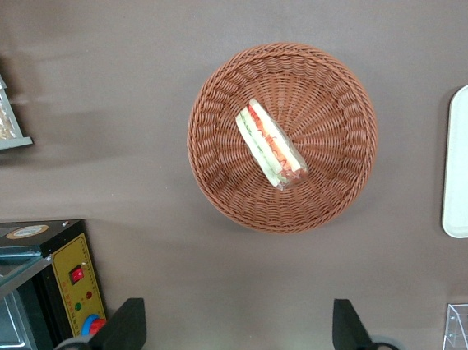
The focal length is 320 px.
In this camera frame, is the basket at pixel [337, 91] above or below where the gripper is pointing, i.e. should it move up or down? Up
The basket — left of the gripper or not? No
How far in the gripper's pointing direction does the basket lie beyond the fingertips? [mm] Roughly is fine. Approx. 358 millimeters
